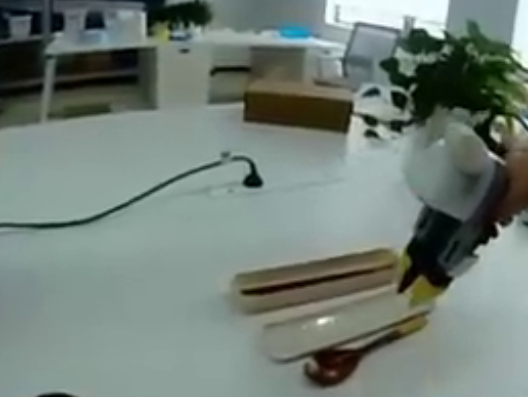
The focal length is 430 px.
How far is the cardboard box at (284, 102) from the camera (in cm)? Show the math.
Actual size ≈ 29.8 cm
Edge pixels: (244, 98), (350, 110)
Size in the image = sqrt((350 - 244)^2 + (110 - 98)^2) = 107 px
Depth = focal length * actual size / size in the image = 430 * 29.8 / 107 = 119.8 cm
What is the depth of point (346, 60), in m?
3.206
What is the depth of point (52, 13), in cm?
475.0
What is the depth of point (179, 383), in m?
0.401
